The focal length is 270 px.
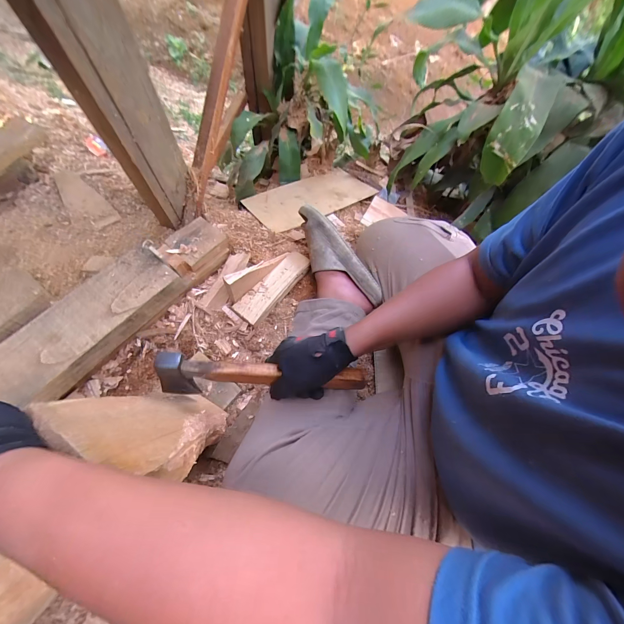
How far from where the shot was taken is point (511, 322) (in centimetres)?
28.3

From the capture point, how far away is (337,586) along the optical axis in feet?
0.539

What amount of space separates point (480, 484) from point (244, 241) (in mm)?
646

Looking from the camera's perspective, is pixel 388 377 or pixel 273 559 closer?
pixel 273 559

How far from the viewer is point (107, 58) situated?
0.376 m

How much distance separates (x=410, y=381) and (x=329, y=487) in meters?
0.210

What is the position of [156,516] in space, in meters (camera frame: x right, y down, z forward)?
(-0.098, 0.129, 0.169)

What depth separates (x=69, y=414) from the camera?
10.03 inches

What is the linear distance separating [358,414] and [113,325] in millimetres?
464

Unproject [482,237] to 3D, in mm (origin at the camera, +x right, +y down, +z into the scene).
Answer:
(472, -206, 748)

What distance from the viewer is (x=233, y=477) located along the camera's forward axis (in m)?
0.356

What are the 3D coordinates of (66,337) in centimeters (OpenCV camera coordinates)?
(-43.1, 4.5, 47.3)

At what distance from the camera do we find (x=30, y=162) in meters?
0.829

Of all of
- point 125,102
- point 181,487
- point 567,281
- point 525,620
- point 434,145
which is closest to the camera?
point 525,620

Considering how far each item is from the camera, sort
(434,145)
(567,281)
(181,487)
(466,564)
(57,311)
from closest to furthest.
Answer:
(466,564) → (181,487) → (567,281) → (57,311) → (434,145)

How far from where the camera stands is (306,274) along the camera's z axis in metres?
0.675

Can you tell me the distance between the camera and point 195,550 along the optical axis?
0.159 metres

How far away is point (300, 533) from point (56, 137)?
1.409m

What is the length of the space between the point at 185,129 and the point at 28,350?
5.875 ft

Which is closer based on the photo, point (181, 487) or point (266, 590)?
point (266, 590)

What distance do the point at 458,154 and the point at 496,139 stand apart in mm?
285

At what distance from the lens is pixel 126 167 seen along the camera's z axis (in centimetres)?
50.4

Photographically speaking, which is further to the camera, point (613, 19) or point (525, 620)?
point (613, 19)
